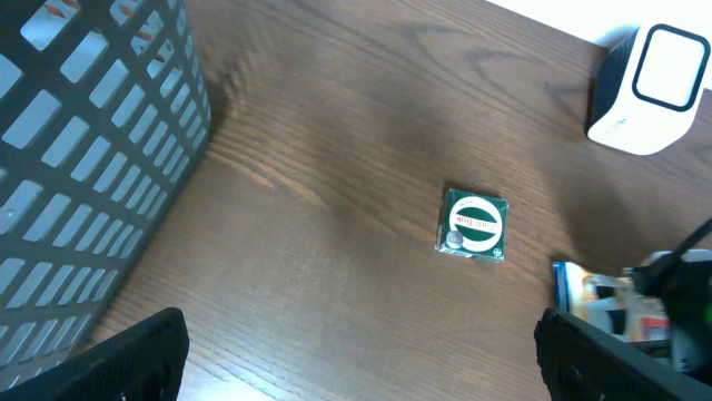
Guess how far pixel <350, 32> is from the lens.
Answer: about 446 millimeters
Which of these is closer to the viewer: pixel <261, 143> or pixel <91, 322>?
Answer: pixel <91, 322>
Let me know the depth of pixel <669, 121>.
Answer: about 386 millimeters
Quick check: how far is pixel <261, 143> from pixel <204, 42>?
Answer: about 146 millimeters
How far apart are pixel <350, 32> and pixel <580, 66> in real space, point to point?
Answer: about 303 millimeters
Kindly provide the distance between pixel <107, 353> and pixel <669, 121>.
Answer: about 511 millimeters
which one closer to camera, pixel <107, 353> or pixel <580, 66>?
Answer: pixel <107, 353>
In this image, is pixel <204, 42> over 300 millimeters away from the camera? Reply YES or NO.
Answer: YES
